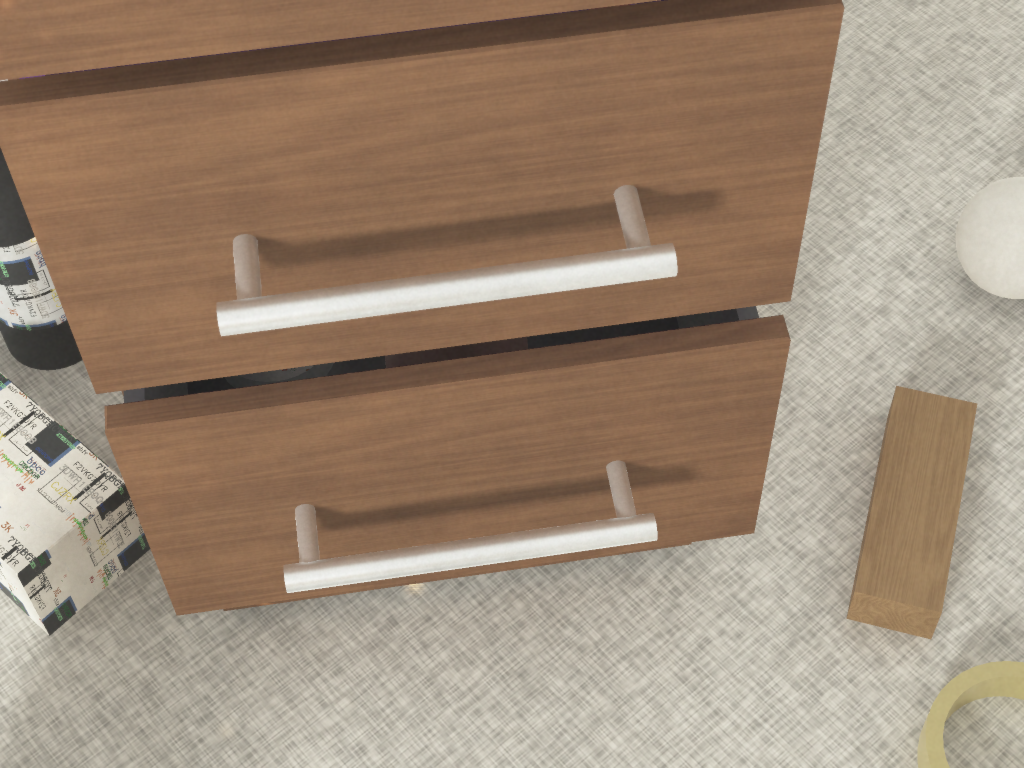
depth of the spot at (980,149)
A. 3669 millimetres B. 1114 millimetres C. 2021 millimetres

B. 1114 millimetres

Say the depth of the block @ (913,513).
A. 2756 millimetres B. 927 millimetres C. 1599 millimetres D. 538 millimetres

B. 927 millimetres

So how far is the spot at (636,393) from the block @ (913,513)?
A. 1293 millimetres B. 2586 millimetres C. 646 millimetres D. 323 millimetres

D. 323 millimetres

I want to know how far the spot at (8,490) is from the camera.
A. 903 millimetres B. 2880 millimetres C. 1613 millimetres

A. 903 millimetres

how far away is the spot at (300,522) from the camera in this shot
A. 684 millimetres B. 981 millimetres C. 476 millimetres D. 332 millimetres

A. 684 millimetres

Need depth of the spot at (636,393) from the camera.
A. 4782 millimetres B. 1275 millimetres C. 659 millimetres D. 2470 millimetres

C. 659 millimetres

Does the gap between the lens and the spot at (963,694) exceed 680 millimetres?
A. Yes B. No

A. Yes

